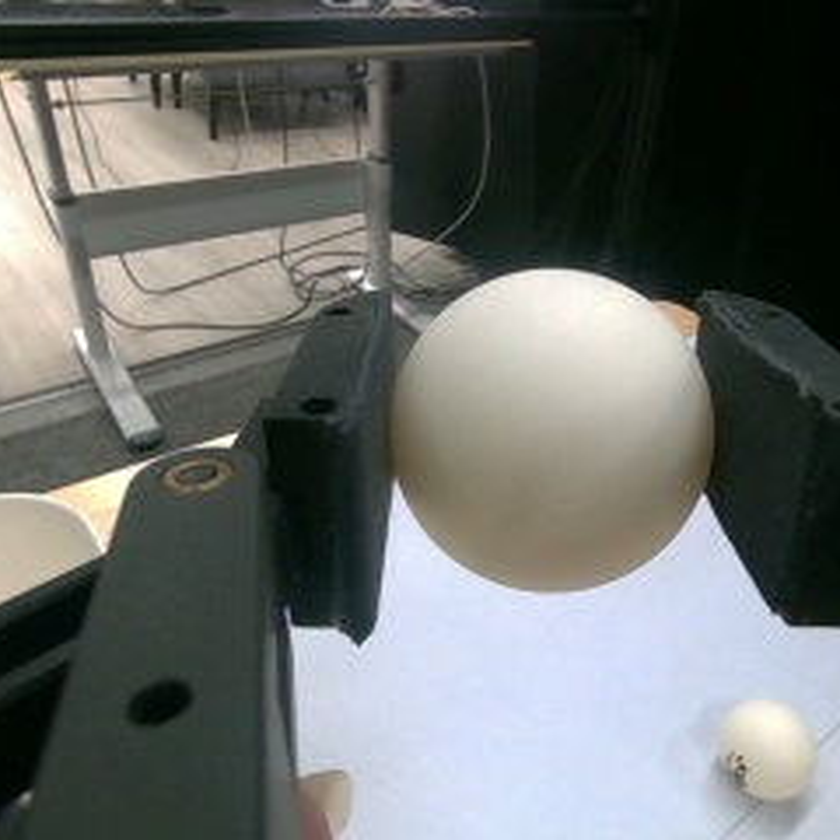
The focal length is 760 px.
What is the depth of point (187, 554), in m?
0.067
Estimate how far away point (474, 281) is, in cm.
236.7
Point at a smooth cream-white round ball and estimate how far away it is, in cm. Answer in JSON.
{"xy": [551, 390], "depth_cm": 9.8}
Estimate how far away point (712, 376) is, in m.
0.109
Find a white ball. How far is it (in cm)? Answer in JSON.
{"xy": [768, 757], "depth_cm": 31.1}
